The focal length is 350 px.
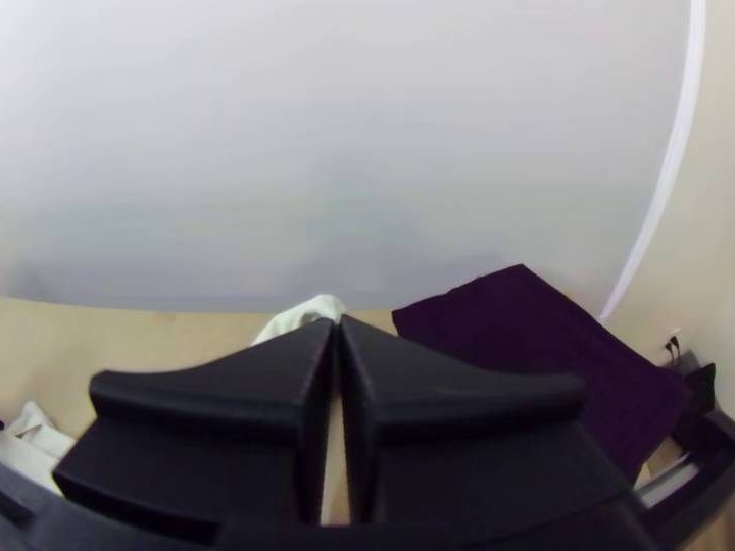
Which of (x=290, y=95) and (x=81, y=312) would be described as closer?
(x=290, y=95)

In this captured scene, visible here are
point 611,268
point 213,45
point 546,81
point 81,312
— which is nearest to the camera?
point 213,45

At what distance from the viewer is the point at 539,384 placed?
0.145ft

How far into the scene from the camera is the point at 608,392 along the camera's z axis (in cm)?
26.6

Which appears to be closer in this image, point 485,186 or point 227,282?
point 485,186

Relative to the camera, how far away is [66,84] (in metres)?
0.30

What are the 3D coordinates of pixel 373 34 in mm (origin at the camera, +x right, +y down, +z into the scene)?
(11, -272, 330)

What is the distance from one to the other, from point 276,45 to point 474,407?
1.363 feet

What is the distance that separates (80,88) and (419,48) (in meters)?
0.46

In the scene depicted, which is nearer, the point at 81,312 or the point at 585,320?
the point at 585,320

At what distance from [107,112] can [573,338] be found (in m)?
0.65

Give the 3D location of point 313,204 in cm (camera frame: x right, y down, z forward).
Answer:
(-7.4, -9.8, 47.7)

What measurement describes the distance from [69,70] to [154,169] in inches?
8.23

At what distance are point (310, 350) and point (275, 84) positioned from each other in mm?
387

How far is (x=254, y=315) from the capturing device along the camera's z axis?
47.5cm

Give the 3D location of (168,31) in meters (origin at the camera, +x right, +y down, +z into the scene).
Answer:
(-0.233, -0.285, 0.290)

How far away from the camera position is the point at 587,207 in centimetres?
51.8

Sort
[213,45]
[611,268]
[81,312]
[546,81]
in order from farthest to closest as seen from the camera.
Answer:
[611,268] → [81,312] → [546,81] → [213,45]

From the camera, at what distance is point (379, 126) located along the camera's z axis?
1.344 ft

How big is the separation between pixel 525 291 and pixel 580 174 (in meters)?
0.25

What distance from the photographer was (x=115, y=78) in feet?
1.03

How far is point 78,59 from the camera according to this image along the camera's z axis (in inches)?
10.96

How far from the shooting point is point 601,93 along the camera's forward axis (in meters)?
0.38
